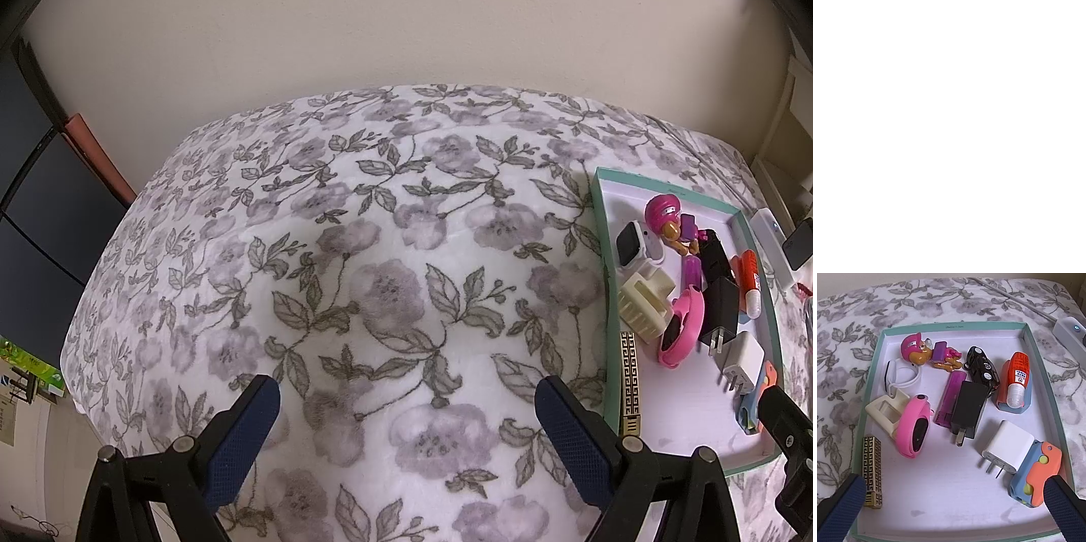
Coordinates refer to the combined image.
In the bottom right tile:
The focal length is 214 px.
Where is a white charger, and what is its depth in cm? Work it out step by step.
Position in the image: (1007, 446)
Endpoints: (989, 442), (1022, 461)
Size in the image = √((1022 − 989)² + (461 − 442)²) = 38 px
Real size ≈ 4.0 cm
Distance = focal length × real size ÷ size in the image = 214 × 4.0 ÷ 38 = 22.5 cm
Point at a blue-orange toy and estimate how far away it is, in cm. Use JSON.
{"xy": [1036, 474], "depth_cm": 20.3}
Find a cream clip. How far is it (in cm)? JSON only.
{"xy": [885, 413], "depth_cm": 23.9}
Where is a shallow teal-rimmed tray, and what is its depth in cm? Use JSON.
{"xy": [1048, 390], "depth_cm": 25.1}
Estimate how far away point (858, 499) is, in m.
0.093
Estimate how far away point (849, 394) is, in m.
0.290
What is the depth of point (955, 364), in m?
0.279
